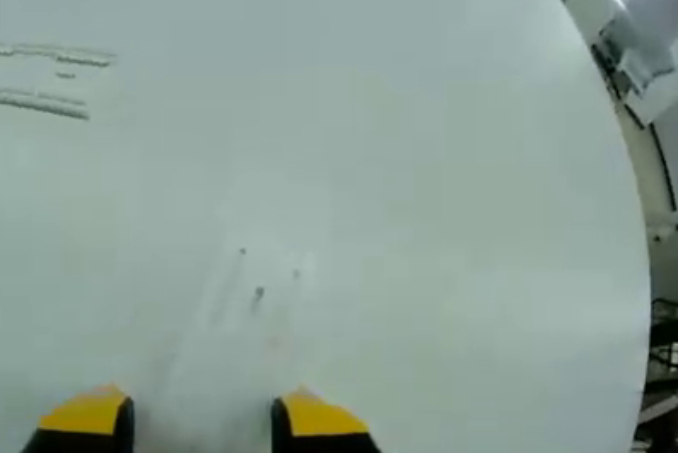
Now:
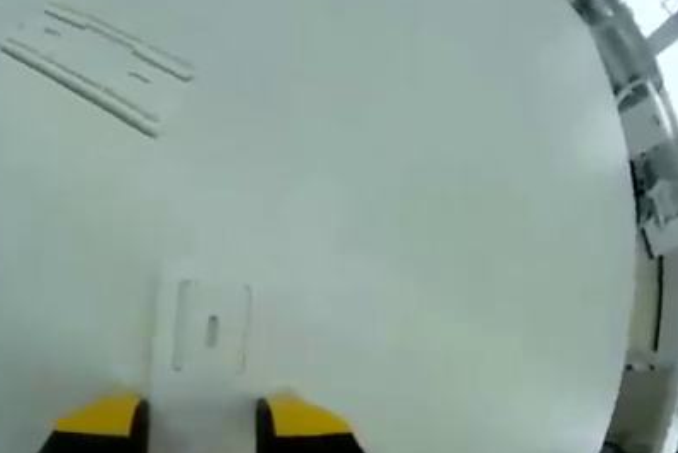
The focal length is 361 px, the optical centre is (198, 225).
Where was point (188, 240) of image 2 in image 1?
[137, 193]
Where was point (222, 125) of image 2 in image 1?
[146, 91]
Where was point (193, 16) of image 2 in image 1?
[103, 15]
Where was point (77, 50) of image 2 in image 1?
[11, 72]
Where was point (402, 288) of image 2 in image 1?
[364, 184]
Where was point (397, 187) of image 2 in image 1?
[328, 97]
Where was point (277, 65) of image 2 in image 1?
[185, 31]
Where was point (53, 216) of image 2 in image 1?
[16, 209]
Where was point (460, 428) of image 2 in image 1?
[485, 314]
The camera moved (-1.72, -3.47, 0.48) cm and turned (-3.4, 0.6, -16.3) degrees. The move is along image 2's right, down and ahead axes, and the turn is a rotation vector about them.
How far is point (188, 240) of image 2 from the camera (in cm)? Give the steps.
In image 1: (137, 193)
Lens distortion: small
Corrected for the turn = (137, 193) rotated by (3.4, -0.6, 16.3) degrees = (147, 155)
Disparity in y = 155 - 240 = -85 px
Pixels from centre = 155 - 225 = -70 px
Depth = (focal length * move down - pixels from centre * move ahead) / disparity = (361 * (-3.47) - (-70) * 0.48) / (-85) = (-1252.67 - (-33.6)) / (-85) = -1219.07 / (-85) = 14.3 cm
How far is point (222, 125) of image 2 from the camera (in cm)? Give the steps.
In image 1: (146, 91)
Lens distortion: too large to triangulate
Estimated depth: about 15.6 cm
